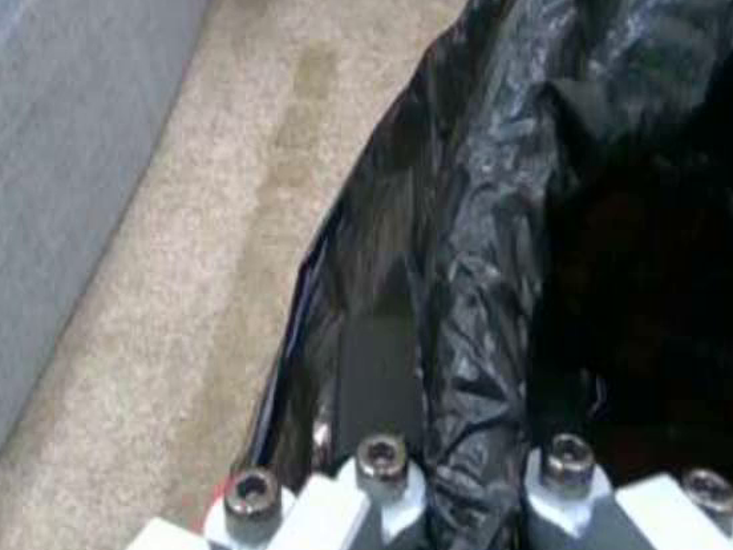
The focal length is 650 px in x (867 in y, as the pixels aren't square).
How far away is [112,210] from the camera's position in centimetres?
57.6

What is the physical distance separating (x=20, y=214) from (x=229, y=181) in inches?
7.90

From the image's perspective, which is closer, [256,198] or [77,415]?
[77,415]

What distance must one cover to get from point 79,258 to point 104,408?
0.357 ft

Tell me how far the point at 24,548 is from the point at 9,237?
0.521ft

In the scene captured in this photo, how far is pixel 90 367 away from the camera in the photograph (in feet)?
1.645

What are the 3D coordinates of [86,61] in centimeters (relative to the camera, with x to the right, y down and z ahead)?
(-22.6, -13.0, 53.3)

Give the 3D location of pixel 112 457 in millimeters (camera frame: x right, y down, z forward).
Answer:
(-177, 96, 453)

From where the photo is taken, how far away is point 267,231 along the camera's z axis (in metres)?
0.579

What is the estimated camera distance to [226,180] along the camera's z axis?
0.624 metres

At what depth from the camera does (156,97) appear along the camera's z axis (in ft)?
2.143

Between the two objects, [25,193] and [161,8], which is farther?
[161,8]

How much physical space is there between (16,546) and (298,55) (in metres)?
0.482

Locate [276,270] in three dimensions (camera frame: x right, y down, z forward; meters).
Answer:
(-0.074, -0.002, 0.550)

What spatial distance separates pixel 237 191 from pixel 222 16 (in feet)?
0.869

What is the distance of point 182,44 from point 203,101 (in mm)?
56

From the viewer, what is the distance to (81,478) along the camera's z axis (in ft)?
1.459

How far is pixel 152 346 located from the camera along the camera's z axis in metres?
0.511

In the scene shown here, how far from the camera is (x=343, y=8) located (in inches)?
31.53

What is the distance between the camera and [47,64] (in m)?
0.484

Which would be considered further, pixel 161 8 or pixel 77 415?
pixel 161 8
